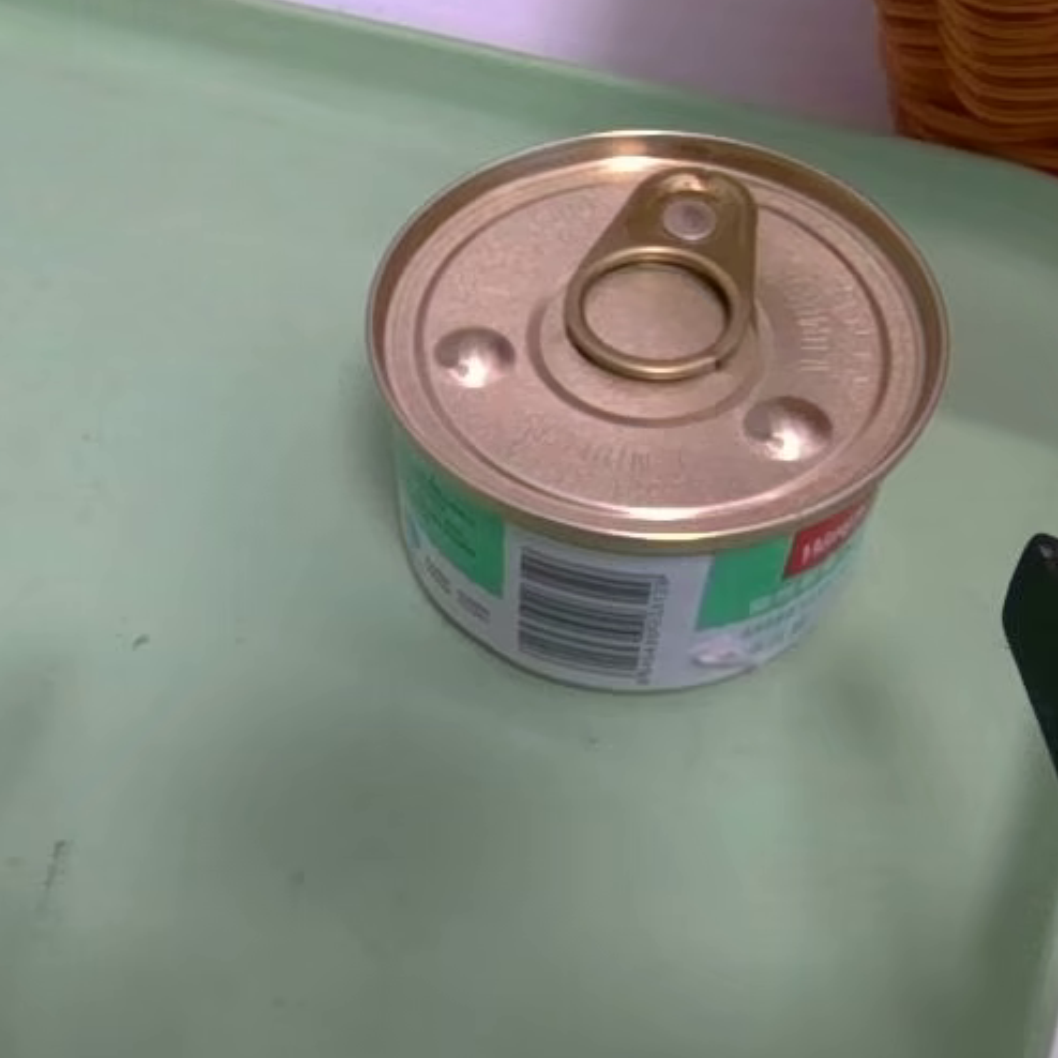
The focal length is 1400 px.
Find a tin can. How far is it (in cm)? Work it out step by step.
Location: (656, 326)
Endpoints: (620, 132), (718, 678)
Span in the image = sqrt((718 - 620)^2 + (678 - 132)^2) = 555 px
Real span: about 7.1 cm
Depth = focal length * real span / span in the image = 1400 * 7.1 / 555 = 17.9 cm
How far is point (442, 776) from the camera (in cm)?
18.5
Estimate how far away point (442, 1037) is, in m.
0.163
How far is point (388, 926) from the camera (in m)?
0.172
